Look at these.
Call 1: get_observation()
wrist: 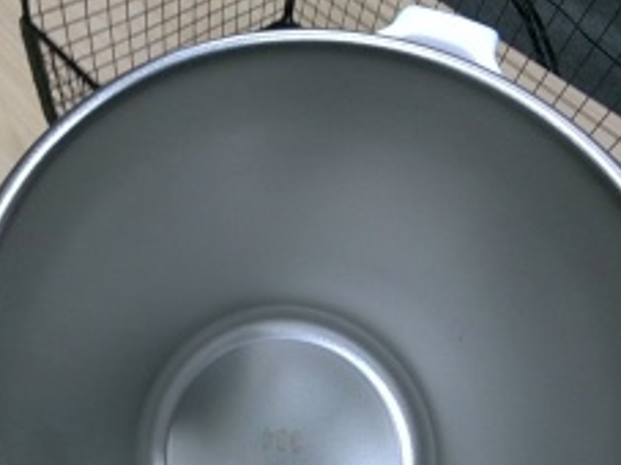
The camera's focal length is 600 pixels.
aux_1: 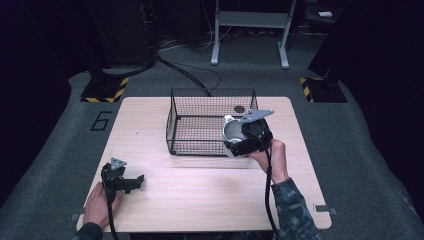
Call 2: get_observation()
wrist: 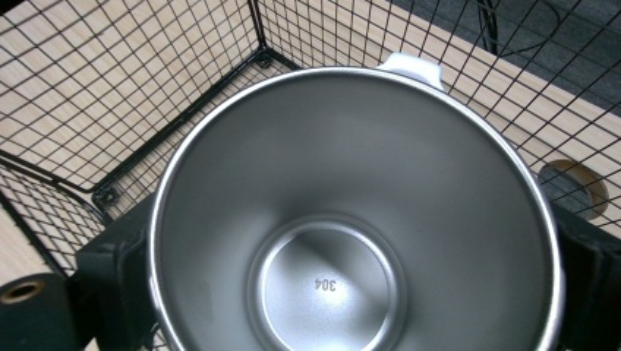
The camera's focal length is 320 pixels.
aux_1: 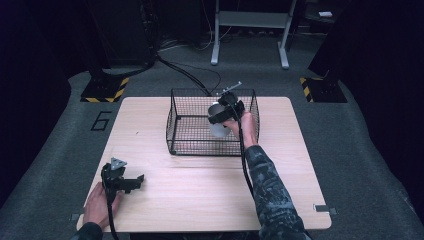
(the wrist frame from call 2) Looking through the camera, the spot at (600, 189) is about 9.4 inches away.
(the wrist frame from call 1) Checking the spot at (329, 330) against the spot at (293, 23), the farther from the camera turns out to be the spot at (293, 23).
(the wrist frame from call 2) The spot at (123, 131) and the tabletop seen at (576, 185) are 14.7 inches apart.
